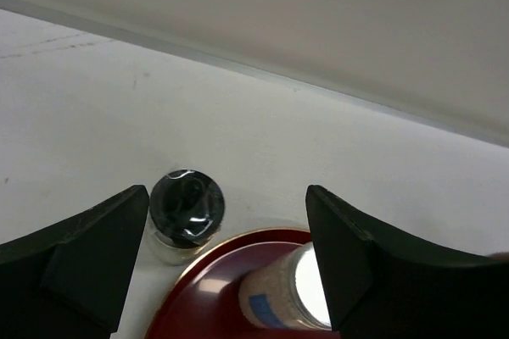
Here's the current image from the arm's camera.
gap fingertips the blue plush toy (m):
not in this picture
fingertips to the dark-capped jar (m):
0.117
